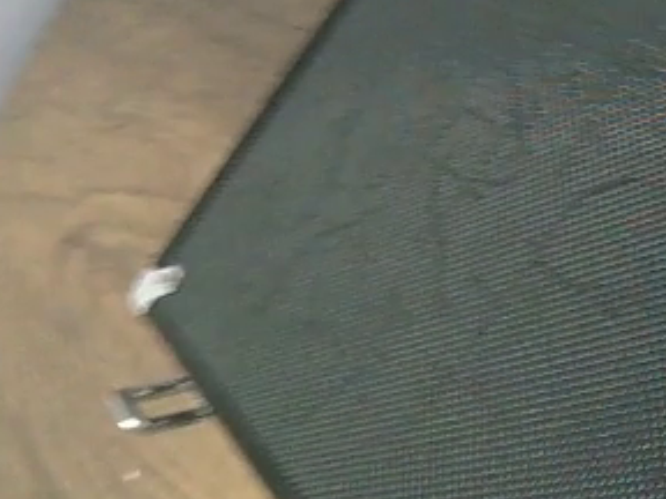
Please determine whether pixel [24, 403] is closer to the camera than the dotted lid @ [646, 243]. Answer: No.
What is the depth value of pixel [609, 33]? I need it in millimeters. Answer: 239 mm.
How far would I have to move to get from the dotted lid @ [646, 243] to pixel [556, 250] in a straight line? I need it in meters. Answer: 0.024 m.
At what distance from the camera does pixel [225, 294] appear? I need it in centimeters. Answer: 30.8 cm.
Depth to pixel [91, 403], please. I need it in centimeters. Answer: 45.6 cm.
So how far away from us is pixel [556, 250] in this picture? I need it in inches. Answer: 8.7 in.
